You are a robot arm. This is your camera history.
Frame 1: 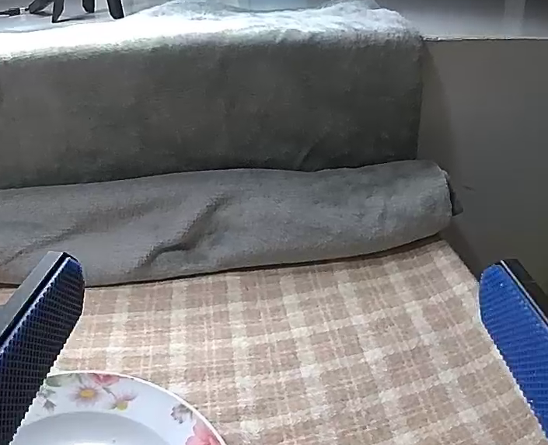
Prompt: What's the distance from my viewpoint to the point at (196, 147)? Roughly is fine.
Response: about 417 mm

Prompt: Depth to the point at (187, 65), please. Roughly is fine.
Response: about 374 mm

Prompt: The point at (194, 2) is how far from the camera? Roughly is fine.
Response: about 433 mm

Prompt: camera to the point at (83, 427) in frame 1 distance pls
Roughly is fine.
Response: about 273 mm

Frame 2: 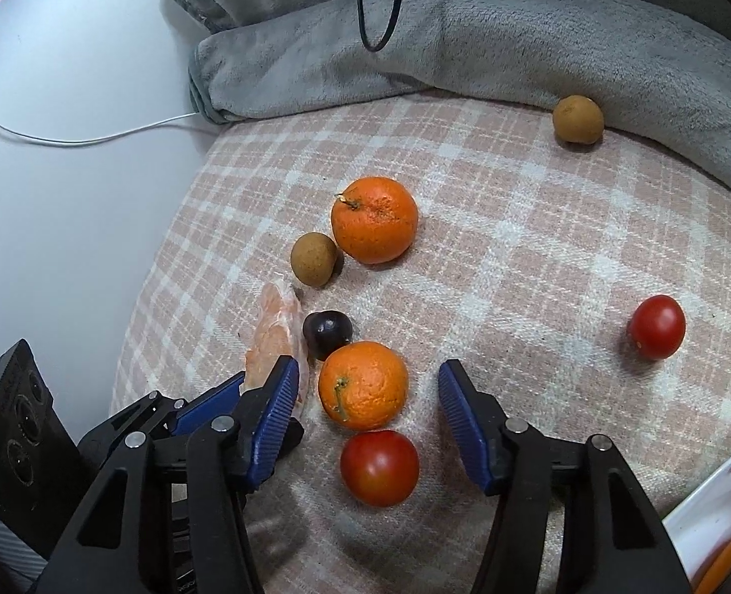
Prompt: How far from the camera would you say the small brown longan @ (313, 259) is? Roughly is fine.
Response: about 150 mm

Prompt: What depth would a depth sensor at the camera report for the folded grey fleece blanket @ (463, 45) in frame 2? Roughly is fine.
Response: about 119 mm

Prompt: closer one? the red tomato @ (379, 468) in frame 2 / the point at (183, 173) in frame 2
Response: the red tomato @ (379, 468) in frame 2

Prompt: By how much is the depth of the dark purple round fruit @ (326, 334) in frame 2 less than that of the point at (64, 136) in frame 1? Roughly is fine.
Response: 251 mm

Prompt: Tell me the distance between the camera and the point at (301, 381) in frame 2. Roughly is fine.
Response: about 143 mm

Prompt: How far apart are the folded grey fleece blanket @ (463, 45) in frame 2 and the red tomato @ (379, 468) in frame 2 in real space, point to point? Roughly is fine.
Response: about 204 mm

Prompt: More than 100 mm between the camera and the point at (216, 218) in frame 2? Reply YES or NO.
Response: YES

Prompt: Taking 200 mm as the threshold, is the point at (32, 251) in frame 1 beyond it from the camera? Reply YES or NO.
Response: YES

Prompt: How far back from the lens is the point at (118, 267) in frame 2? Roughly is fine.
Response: about 252 mm

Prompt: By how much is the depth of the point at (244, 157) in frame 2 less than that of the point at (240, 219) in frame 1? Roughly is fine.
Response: 173 mm

